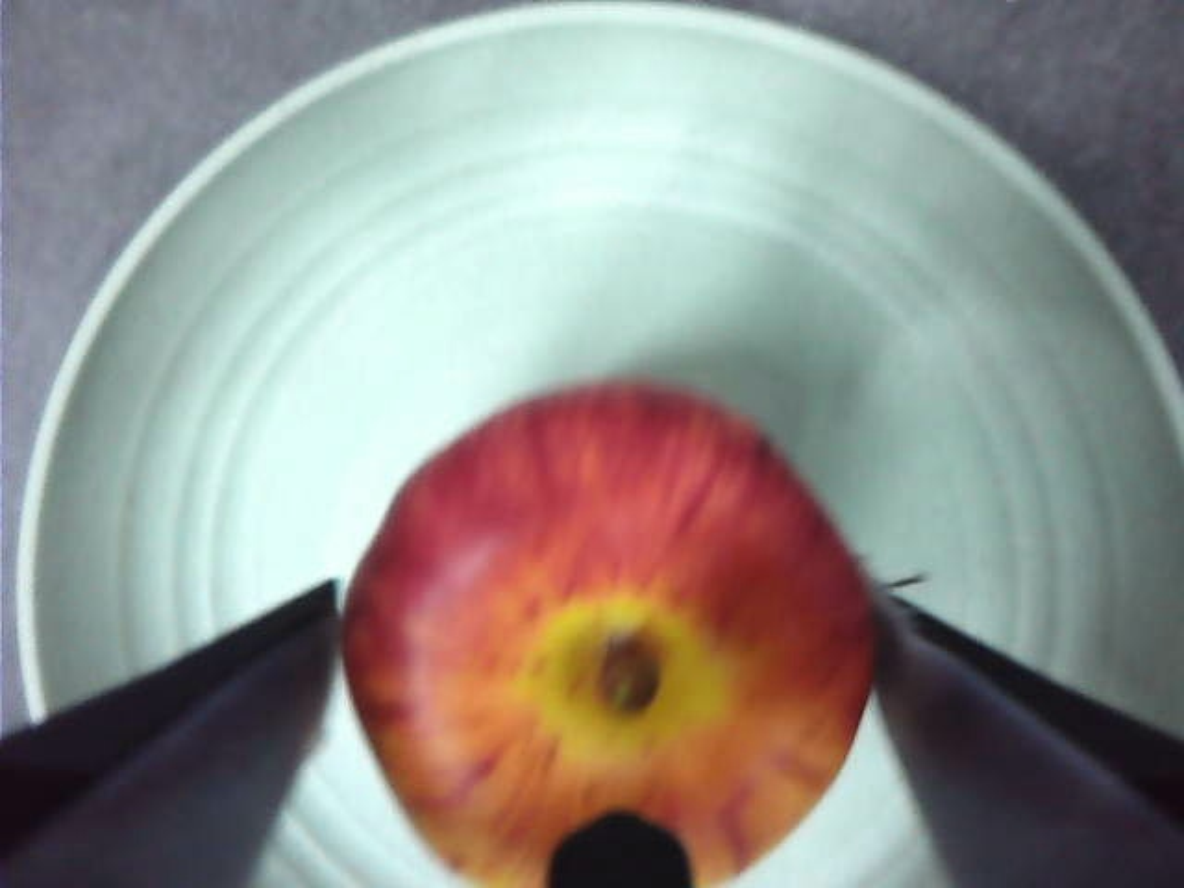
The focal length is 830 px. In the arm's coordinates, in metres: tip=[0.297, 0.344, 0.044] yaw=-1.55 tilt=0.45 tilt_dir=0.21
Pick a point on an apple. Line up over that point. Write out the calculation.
Apple: pixel (611, 631)
Going straight down, the gripper lands at: (605, 602)
Gap right in the picture ≈ 0.004 m
Gap up in the picture ≈ 0.002 m
Picture right, in the arm's axes = (cos(yaw), sin(yaw)) = (cos(-1.55), sin(-1.55)) = (0.021, -1.000)
Picture up, in the arm's axes = (-sin(yaw), cos(yaw)) = (1.000, 0.021)
Move = gap right · picture right + gap up · picture up = 0.004 · (0.021, -1.000) + 0.002 · (1.000, 0.021) = (0.002, -0.004) m
New position = tip + move = (0.297, 0.344) + (0.002, -0.004) = (0.299, 0.340) m
Length of the move = √(0.002² + (-0.004)²) = 0.004 m
Lined up before moving (within 0.02 m)? 0.004 < 0.02, so yes
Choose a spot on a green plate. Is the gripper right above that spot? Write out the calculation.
Green plate: pixel (611, 243)
Going straight down, the gripper lands at: (605, 602)
Gap right in the picture ≈ -0.002 m
Gap up in the picture ≈ 0.067 m
Picture right, in the arm's axes = (cos(yaw), sin(yaw)) = (cos(-1.55), sin(-1.55)) = (0.021, -1.000)
Picture up, in the arm's axes = (-sin(yaw), cos(yaw)) = (1.000, 0.021)
Move = gap right · picture right + gap up · picture up = -0.002 · (0.021, -1.000) + 0.067 · (1.000, 0.021) = (0.067, 0.003) m
New position = tip + move = (0.297, 0.344) + (0.067, 0.003) = (0.364, 0.347) m
Length of the move = √(0.067² + 0.003²) = 0.067 m
Lined up (within 0.02 m)? 0.067 ≥ 0.02, so no
